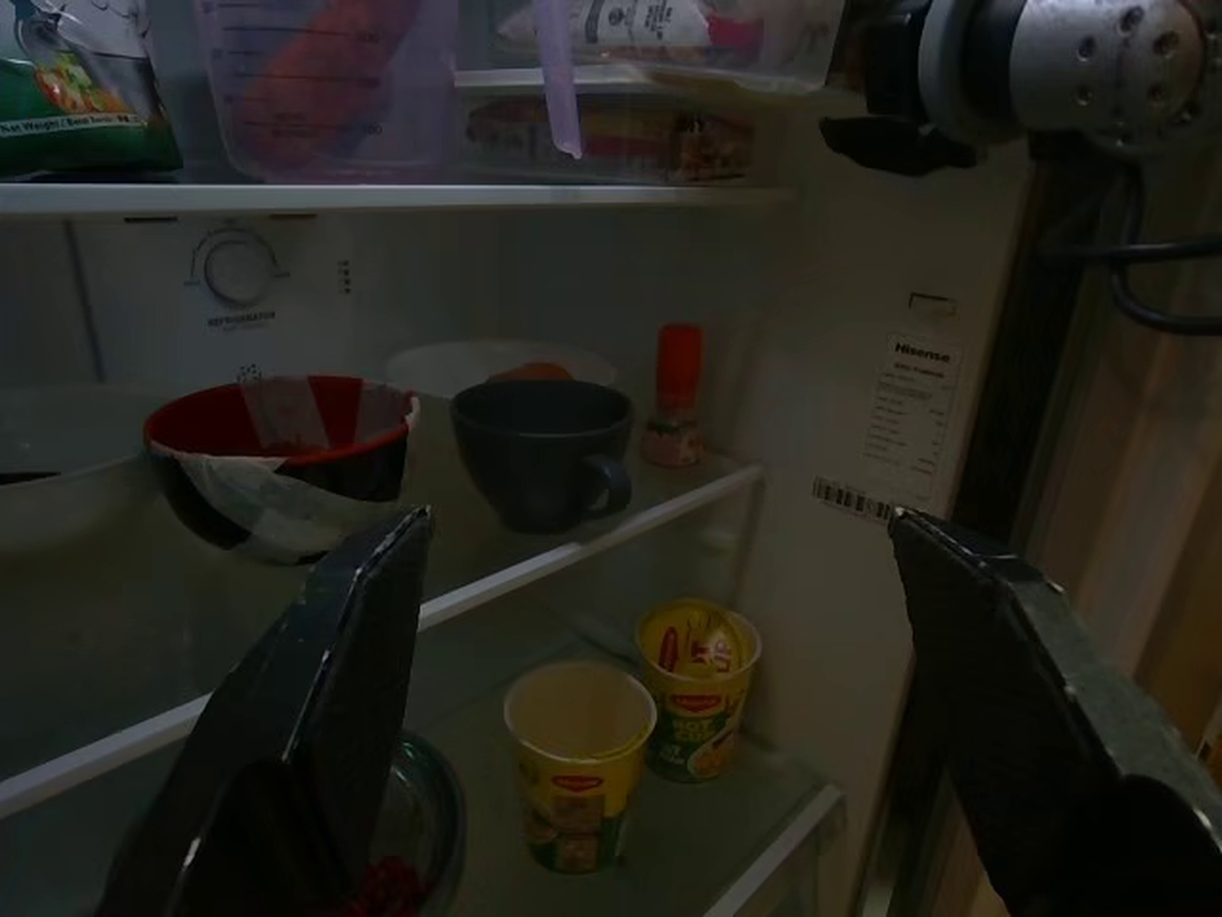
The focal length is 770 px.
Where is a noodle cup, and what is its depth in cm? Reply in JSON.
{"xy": [699, 679], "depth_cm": 47.2}
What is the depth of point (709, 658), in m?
0.524
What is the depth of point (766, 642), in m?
0.535
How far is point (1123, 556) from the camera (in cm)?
38.1
